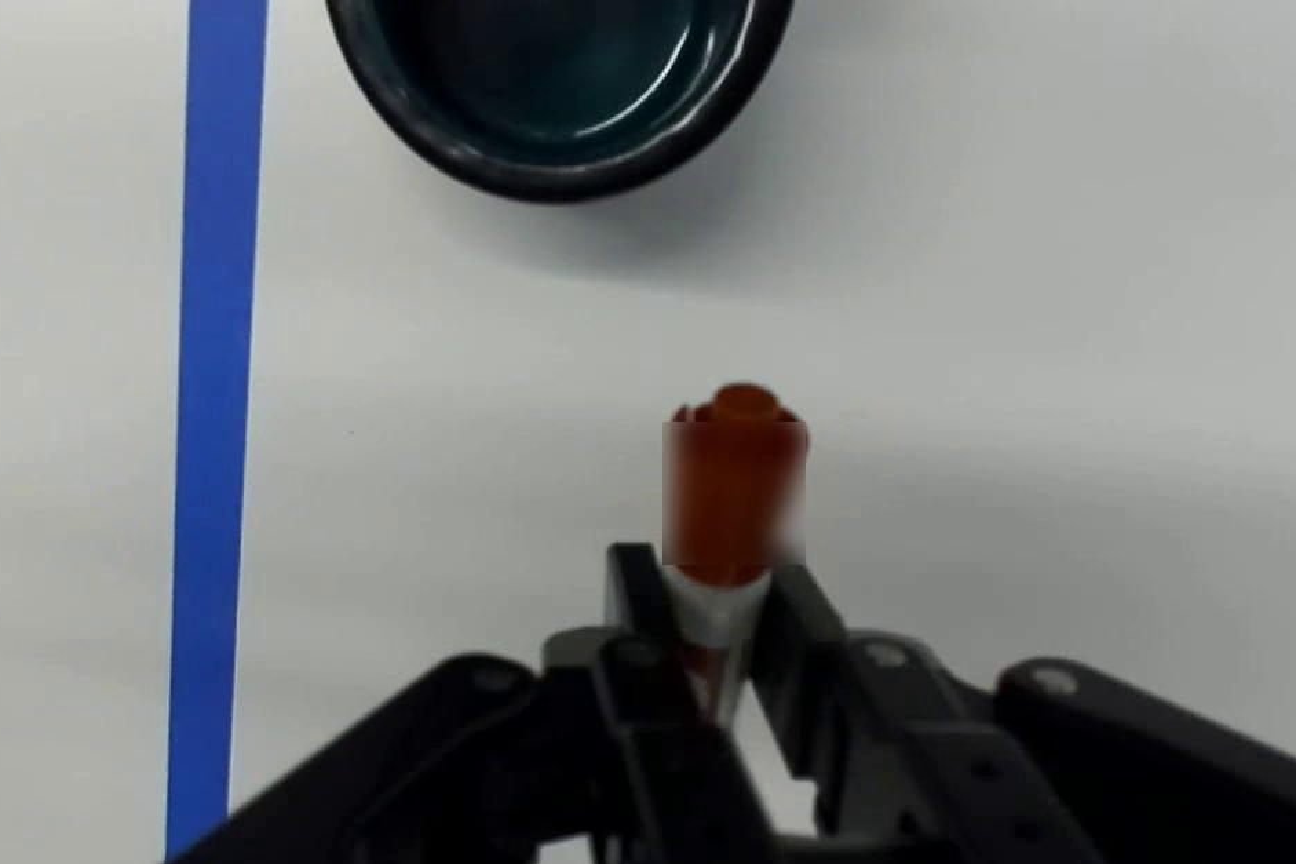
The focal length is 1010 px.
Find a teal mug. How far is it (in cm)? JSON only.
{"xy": [554, 98], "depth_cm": 30.4}
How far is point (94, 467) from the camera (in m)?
0.355
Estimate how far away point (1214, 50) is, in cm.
29.9
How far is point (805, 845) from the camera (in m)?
0.097
